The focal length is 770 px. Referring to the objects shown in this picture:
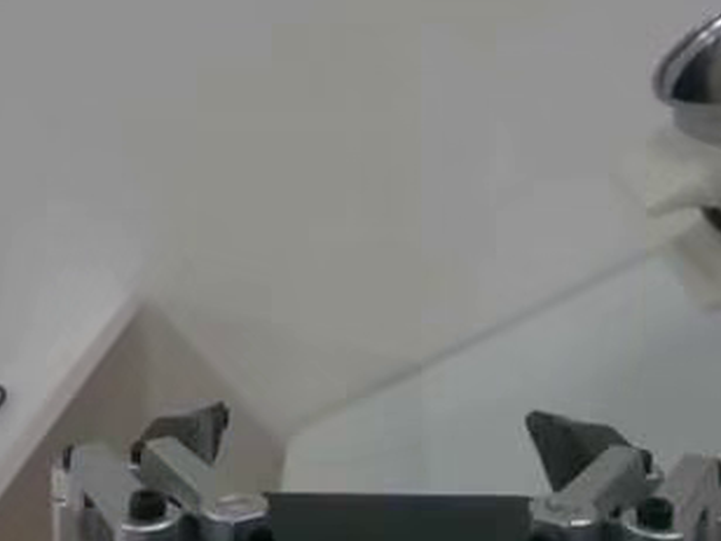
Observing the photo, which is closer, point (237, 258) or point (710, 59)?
point (710, 59)

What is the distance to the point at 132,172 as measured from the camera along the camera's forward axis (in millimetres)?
713

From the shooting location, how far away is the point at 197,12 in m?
0.66

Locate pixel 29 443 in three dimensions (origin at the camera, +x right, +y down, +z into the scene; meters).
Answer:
(-0.223, 0.116, 0.519)

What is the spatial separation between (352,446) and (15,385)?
298mm

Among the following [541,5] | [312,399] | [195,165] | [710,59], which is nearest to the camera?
[710,59]

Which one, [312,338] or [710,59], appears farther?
[312,338]

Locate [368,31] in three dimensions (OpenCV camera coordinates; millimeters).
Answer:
(7, -209, 664)

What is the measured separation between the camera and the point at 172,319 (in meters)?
0.76

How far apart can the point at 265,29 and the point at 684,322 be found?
0.43 m

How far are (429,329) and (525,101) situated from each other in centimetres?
23.3

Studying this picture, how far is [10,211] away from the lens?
2.398 feet

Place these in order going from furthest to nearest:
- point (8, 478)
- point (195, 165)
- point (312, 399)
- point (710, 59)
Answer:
point (312, 399) > point (195, 165) > point (8, 478) > point (710, 59)

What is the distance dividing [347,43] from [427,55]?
0.232 feet

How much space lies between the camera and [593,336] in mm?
660

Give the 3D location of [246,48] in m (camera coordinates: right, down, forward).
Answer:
(-0.101, -0.197, 0.672)

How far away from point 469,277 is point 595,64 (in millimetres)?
224

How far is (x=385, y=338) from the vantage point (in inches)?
29.95

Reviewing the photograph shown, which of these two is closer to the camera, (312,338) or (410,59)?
(410,59)

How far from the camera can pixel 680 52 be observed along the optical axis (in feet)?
1.42

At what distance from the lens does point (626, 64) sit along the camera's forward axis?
2.189 ft

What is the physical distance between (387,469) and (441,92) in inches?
12.92

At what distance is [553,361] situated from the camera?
0.66 m
